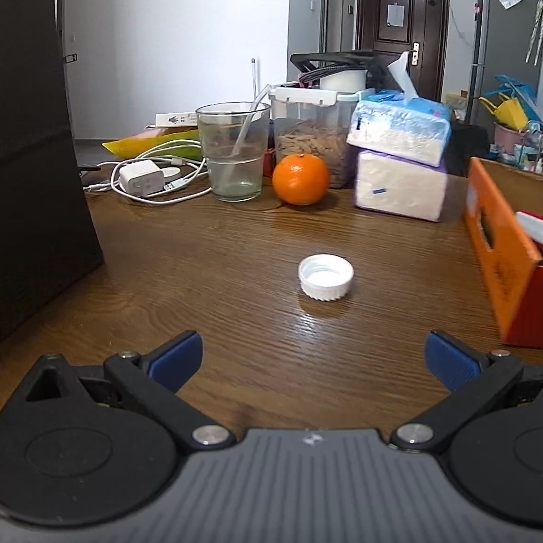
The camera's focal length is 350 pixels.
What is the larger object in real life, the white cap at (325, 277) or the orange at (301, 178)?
orange

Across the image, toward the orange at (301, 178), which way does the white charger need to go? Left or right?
right

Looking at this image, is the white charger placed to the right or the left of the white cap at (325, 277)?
left

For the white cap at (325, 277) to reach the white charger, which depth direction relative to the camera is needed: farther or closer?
farther

